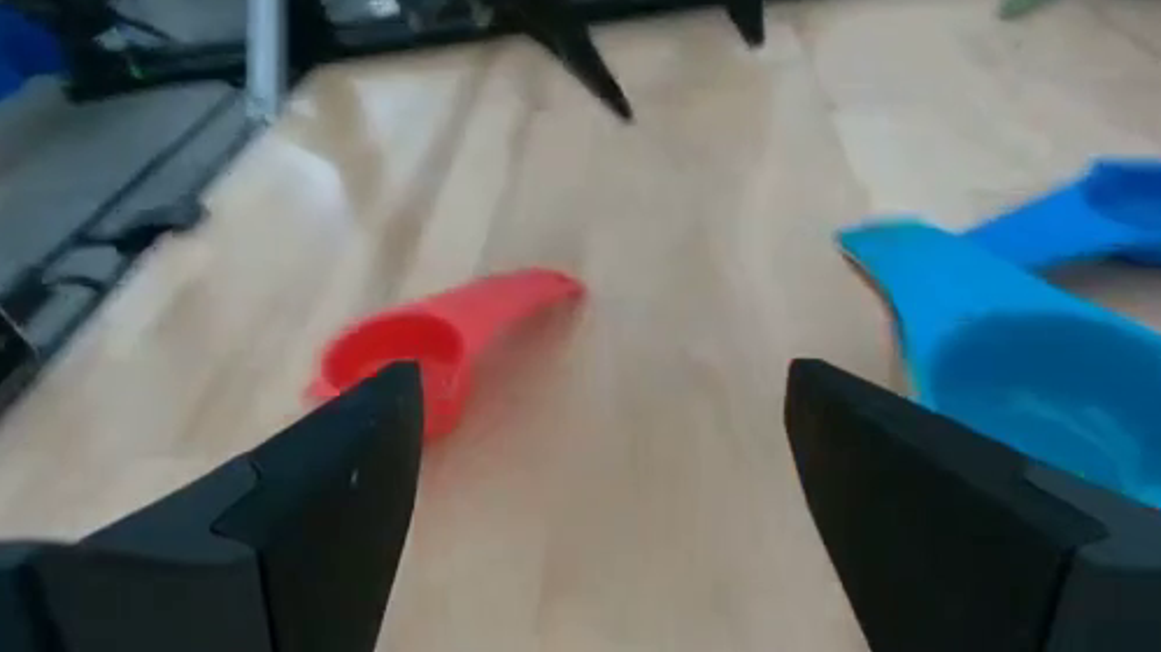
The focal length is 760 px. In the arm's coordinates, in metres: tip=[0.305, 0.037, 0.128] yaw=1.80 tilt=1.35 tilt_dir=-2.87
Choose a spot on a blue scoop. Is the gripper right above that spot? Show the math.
Blue scoop: at (1076, 385)
Where the gripper would land: below the image
Offset right in the image: about 0.122 m
Offset up in the image: about 0.069 m
Image right, in the arm's axes = (cos(yaw), sin(yaw)) = (cos(1.80), sin(1.80)) = (-0.227, 0.974)
Image up, in the arm's axes = (-sin(yaw), cos(yaw)) = (-0.974, -0.227)
Move = offset right * image right + offset up * image up = 0.122 * (-0.227, 0.974) + 0.069 * (-0.974, -0.227) = (-0.095, 0.103) m
New position = tip + move = (0.305, 0.037) + (-0.095, 0.103) = (0.210, 0.140) m
Distance to move = sqrt((-0.095)^2 + 0.103^2) = 0.140 m
Lined up (within 0.02 m)? 0.140 >= 0.02, so no
